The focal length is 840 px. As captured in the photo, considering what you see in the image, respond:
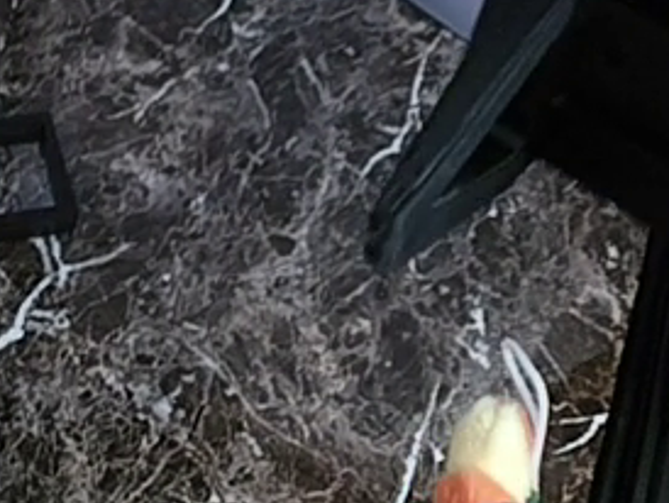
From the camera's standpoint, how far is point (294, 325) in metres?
0.48

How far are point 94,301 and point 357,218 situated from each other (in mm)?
185

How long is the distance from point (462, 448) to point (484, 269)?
18.40 inches

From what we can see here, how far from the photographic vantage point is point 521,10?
14.8 centimetres

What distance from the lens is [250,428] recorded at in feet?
1.43

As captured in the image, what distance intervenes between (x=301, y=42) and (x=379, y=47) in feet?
0.23

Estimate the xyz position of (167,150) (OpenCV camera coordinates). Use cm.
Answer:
(-10.3, -6.0, 50.8)

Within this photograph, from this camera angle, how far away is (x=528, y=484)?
9.9 cm

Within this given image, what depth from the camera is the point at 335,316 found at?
1.626 ft

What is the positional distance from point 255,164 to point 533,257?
0.687 ft

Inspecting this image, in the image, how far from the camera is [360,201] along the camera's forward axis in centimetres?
55.1

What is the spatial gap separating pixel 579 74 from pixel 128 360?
30.8 cm

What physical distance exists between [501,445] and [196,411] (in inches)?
13.51

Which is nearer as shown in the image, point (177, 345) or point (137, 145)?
point (177, 345)

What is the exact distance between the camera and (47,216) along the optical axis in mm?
429

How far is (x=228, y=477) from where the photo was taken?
0.42m

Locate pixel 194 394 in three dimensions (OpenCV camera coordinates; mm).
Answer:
(-74, 75, 434)

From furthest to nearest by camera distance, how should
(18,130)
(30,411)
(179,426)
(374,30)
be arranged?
(374,30) > (18,130) > (179,426) > (30,411)

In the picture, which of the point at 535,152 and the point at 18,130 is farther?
the point at 18,130

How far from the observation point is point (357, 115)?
59.2 cm

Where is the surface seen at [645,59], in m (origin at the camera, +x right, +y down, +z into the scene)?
(0.070, -0.043, 0.178)

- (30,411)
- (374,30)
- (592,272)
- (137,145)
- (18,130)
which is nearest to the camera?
(30,411)
